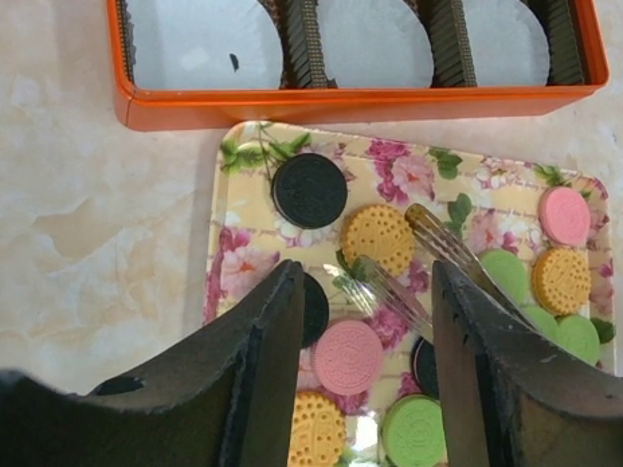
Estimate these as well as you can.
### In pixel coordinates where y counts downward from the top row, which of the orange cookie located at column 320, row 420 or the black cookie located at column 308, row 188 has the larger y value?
The orange cookie

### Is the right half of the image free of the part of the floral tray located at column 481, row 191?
No

